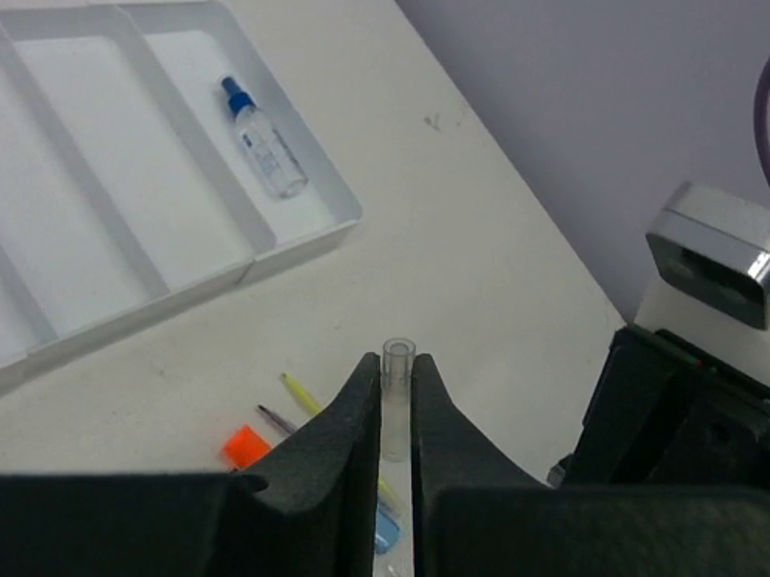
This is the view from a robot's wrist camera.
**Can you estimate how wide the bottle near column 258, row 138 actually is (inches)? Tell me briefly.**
The breadth of the bottle near column 258, row 138 is about 1.4 in.

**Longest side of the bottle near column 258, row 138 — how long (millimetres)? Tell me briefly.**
Measured along its longest side, the bottle near column 258, row 138 is about 127 mm.

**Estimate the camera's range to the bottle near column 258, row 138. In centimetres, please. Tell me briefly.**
The estimated depth of the bottle near column 258, row 138 from the camera is 56.4 cm.

